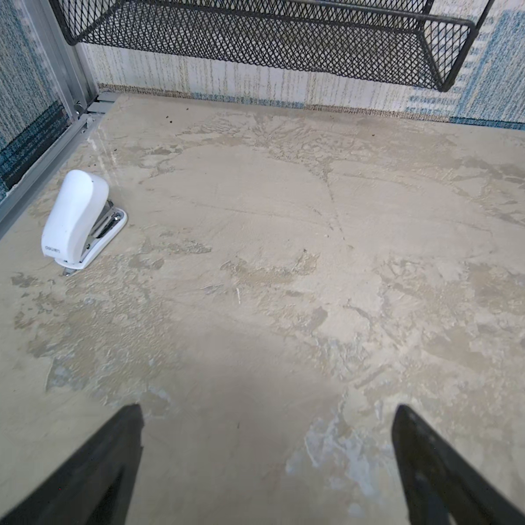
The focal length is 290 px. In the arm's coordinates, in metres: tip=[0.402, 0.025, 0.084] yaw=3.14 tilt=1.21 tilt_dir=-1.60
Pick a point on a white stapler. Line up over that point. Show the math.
White stapler: pixel (74, 218)
Spot straight below the gripper: (260, 462)
Offset right in the image ≈ -0.123 m
Offset up in the image ≈ 0.120 m
Image right, in the arm's axes = (cos(yaw), sin(yaw)) = (cos(3.14), sin(3.14)) = (-1.000, 0.002)
Image up, in the arm's axes = (-sin(yaw), cos(yaw)) = (-0.002, -1.000)
Move = offset right · image right + offset up · image up = -0.123 · (-1.000, 0.002) + 0.120 · (-0.002, -1.000) = (0.123, -0.120) m
New position = tip + move = (0.402, 0.025) + (0.123, -0.120) = (0.525, -0.095) m
Distance to move = √(0.123² + (-0.120)²) = 0.172 m
Lined up to begin with (within 0.02 m)? 0.172 ≥ 0.02, so no
